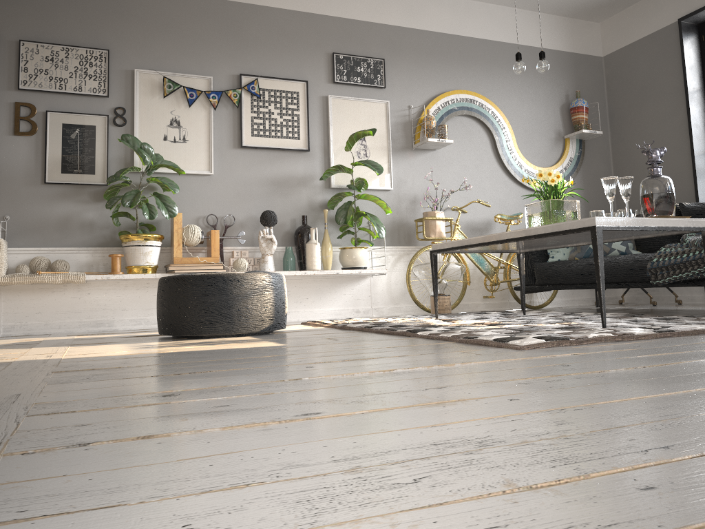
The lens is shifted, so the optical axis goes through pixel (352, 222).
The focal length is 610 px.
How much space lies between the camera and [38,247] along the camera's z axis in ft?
13.9

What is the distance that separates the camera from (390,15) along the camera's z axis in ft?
18.3

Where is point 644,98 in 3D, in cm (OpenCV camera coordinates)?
(289, -122, 602)

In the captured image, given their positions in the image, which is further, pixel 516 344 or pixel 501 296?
pixel 501 296

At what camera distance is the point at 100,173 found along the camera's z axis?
4.44 meters

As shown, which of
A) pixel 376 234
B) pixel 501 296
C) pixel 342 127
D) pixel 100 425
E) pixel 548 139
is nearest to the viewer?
pixel 100 425

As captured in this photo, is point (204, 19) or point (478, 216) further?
point (478, 216)

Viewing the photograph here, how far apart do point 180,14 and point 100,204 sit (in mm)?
1640

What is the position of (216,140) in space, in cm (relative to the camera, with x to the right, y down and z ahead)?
(-107, -65, 482)

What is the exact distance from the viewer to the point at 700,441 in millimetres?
814

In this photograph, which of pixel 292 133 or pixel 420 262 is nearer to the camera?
pixel 292 133

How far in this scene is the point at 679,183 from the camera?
5.64 metres

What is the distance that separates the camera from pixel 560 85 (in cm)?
625

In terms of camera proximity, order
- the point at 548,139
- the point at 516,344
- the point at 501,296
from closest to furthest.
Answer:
the point at 516,344
the point at 501,296
the point at 548,139

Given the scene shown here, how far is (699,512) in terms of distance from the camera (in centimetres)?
56

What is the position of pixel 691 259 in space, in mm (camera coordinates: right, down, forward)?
(1990, 214, 3576)

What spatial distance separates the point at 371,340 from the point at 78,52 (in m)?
3.28

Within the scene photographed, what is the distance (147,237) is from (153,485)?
370 centimetres

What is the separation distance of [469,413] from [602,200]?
18.9 feet

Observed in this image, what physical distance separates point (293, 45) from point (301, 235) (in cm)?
165

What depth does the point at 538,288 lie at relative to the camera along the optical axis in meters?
4.89

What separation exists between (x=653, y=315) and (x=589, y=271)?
821mm

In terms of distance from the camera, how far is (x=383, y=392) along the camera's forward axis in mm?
1303
